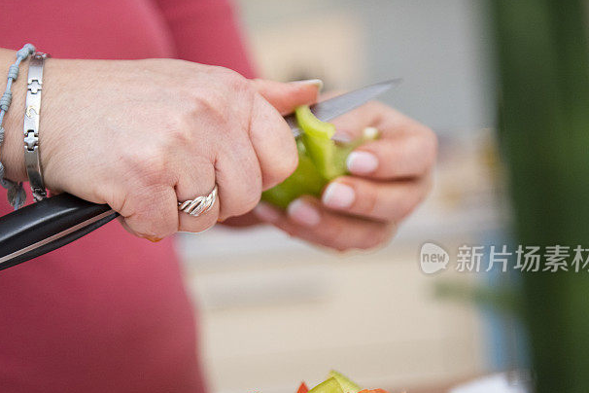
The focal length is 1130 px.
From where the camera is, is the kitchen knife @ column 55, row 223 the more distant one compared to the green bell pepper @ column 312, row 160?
no
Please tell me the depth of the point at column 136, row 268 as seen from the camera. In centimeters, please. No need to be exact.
Looks like 69 centimeters.
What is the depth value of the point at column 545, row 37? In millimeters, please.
Approximately 262 millimeters.
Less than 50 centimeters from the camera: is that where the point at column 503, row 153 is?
yes
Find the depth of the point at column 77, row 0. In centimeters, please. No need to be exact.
Around 65 centimeters.
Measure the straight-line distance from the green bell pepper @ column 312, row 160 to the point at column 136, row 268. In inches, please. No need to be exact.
It comes to 6 inches.
